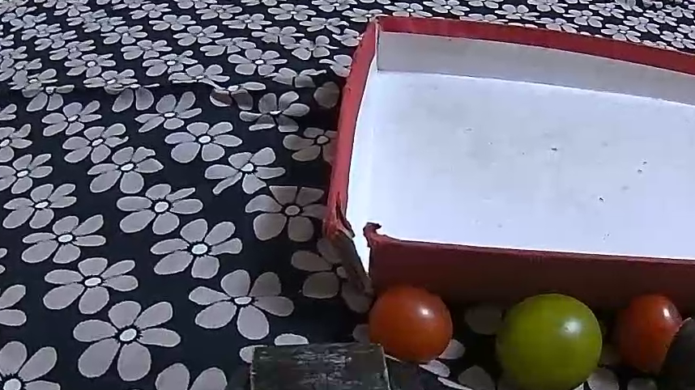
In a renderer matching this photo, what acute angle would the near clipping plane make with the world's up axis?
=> roughly 35°
